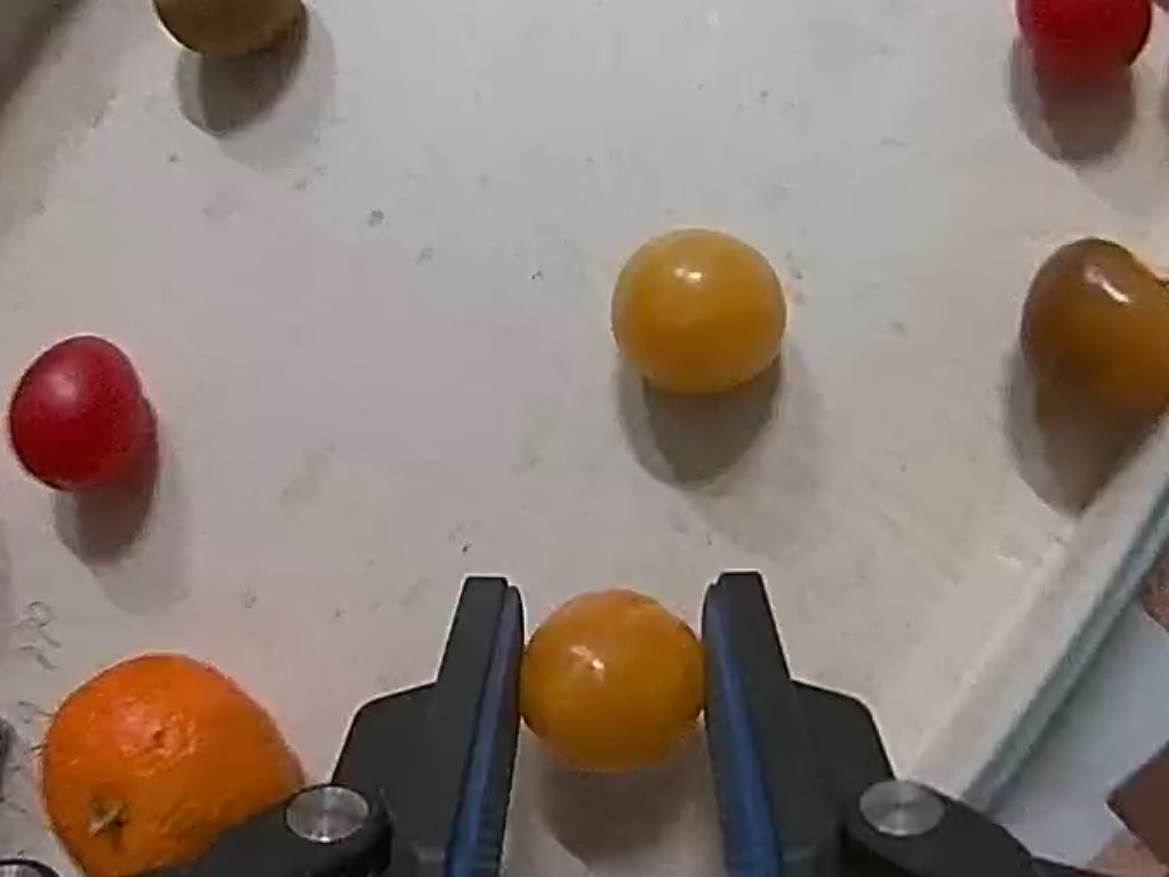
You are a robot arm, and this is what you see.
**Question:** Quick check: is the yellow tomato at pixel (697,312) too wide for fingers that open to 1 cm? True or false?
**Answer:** True

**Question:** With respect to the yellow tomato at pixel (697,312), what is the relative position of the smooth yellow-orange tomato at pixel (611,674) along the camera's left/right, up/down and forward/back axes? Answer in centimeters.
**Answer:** 1.0 cm to the left, then 4.0 cm down, then 1.4 cm back

